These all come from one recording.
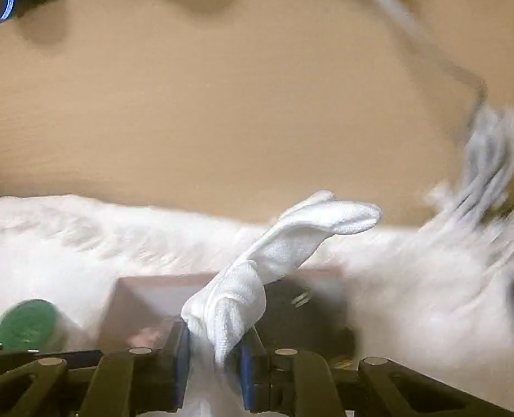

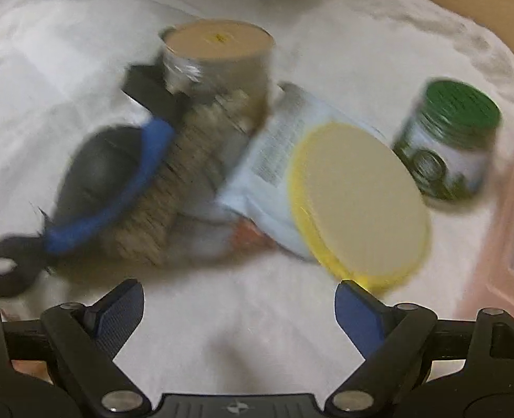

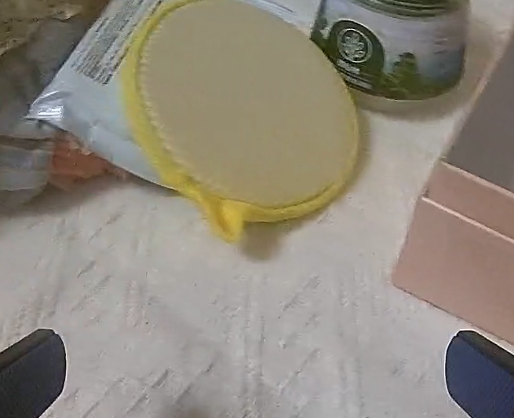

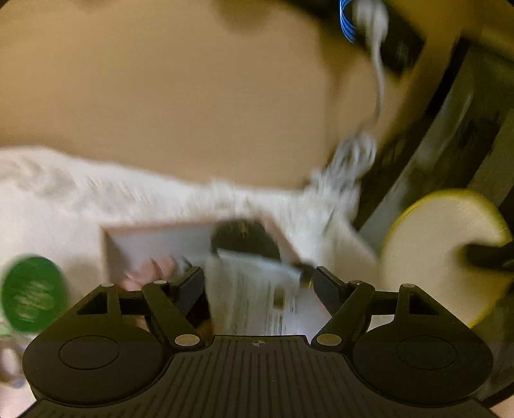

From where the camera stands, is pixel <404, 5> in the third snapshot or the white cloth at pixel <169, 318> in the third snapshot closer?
The white cloth at pixel <169, 318> in the third snapshot
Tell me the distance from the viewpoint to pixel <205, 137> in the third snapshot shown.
8.8 inches
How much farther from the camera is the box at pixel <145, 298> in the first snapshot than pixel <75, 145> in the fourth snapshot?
5.8 inches
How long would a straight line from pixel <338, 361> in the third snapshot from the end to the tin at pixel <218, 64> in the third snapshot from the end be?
7.1 inches
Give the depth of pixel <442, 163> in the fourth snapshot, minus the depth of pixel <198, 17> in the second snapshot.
-7.9 inches
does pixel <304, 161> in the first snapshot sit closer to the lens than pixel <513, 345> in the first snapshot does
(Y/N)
N
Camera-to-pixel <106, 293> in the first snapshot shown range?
13.9 inches
